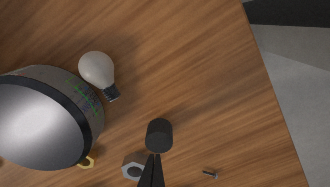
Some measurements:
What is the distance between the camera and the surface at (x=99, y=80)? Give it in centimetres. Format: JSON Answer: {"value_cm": 10.6}
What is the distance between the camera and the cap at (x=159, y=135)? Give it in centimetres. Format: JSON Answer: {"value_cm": 12.7}
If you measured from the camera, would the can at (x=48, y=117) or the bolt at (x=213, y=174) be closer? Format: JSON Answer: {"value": "can"}
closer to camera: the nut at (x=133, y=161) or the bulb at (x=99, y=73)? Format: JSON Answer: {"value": "bulb"}
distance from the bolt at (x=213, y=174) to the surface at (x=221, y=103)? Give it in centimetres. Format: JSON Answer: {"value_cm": 8.7}
